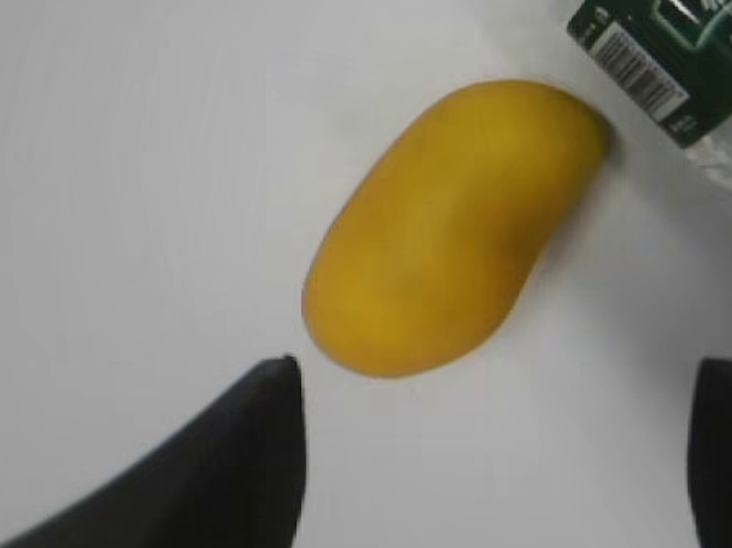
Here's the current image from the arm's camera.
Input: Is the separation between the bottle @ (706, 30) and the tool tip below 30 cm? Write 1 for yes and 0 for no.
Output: 1
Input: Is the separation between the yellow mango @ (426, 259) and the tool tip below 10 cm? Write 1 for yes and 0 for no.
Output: 0
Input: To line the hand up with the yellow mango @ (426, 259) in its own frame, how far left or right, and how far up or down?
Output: left by 1.8 cm and down by 2.8 cm
